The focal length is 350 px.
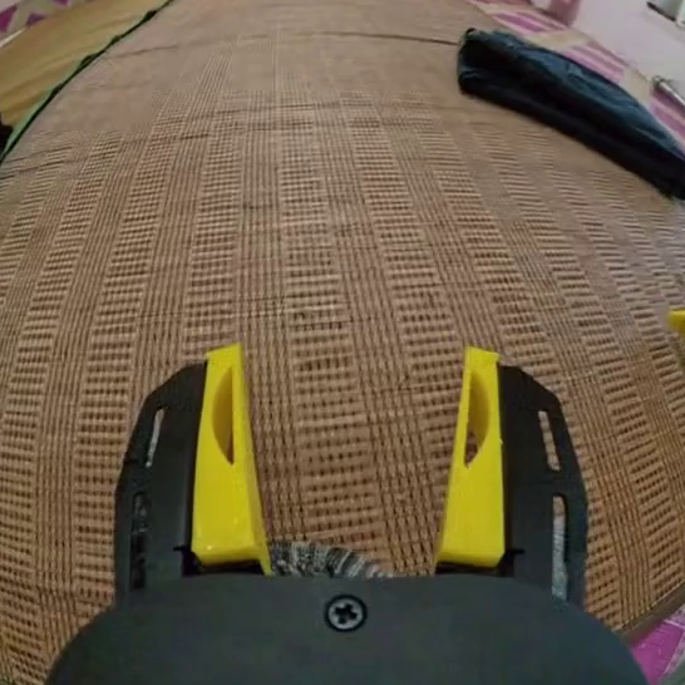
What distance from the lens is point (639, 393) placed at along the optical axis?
0.141 meters

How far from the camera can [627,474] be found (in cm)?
12.1

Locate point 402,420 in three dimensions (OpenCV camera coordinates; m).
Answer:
(0.023, 0.030, 0.133)

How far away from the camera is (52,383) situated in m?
0.131

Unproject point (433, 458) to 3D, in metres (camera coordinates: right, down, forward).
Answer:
(0.034, 0.044, 0.126)

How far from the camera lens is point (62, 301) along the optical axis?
5.96 inches

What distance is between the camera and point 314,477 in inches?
4.79

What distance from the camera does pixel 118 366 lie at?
0.138m

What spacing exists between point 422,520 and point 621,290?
181mm

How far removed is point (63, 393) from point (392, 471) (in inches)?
5.71

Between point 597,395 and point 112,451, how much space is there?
214 millimetres

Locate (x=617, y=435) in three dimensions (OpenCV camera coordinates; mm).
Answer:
(128, 44, 131)

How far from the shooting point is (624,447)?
0.418ft

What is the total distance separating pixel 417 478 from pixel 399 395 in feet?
0.110

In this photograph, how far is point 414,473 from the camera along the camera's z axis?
0.405 ft

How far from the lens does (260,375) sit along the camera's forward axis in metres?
0.140
